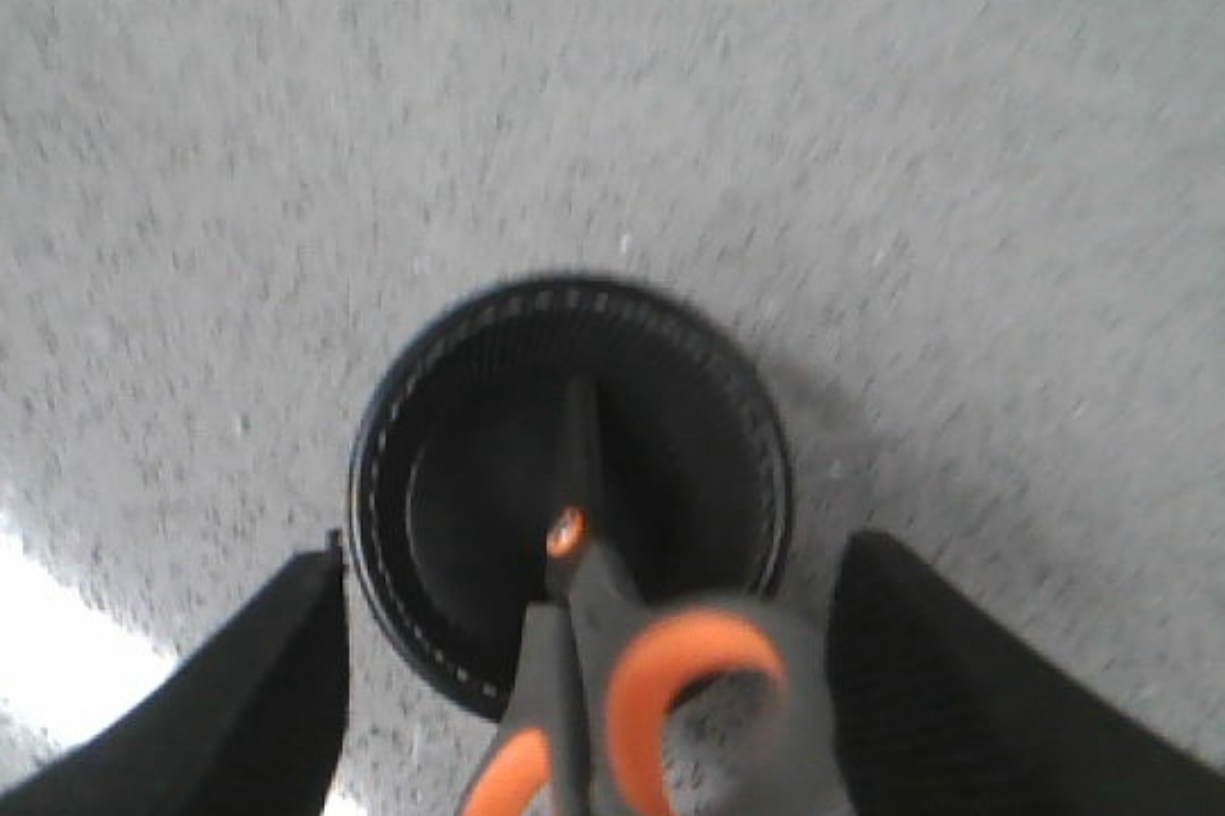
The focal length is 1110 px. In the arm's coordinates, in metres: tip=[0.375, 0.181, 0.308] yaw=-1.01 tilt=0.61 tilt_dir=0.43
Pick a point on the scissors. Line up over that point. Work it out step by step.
Scissors: pixel (647, 733)
Where the gripper would land: (576, 619)
Offset right in the image: about 0.007 m
Offset up in the image: about -0.014 m
Image right, in the arm's axes = (cos(yaw), sin(yaw)) = (cos(-1.01), sin(-1.01)) = (0.532, -0.847)
Image up, in the arm's axes = (-sin(yaw), cos(yaw)) = (0.847, 0.532)
Move = offset right * image right + offset up * image up = 0.007 * (0.532, -0.847) + (-0.014) * (0.847, 0.532) = (-0.008, -0.013) m
Goal = tip + move = (0.375, 0.181) + (-0.008, -0.013) = (0.367, 0.168) m
Distance to move = sqrt((-0.008)^2 + (-0.013)^2) = 0.015 m
Lined up before the move (within 0.02 m)? 0.015 < 0.02, so yes
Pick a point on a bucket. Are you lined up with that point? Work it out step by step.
Bucket: pixel (434, 483)
Where the gripper would land: (576, 619)
Offset right in the image: about -0.024 m
Offset up in the image: about 0.028 m
Image right, in the arm's axes = (cos(yaw), sin(yaw)) = (cos(-1.01), sin(-1.01)) = (0.532, -0.847)
Image up, in the arm's axes = (-sin(yaw), cos(yaw)) = (0.847, 0.532)
Move = offset right * image right + offset up * image up = -0.024 * (0.532, -0.847) + 0.028 * (0.847, 0.532) = (0.011, 0.035) m
Goal = tip + move = (0.375, 0.181) + (0.011, 0.035) = (0.386, 0.216) m
Distance to move = sqrt(0.011^2 + 0.035^2) = 0.037 m
Lined up (within 0.02 m)? 0.037 >= 0.02, so no
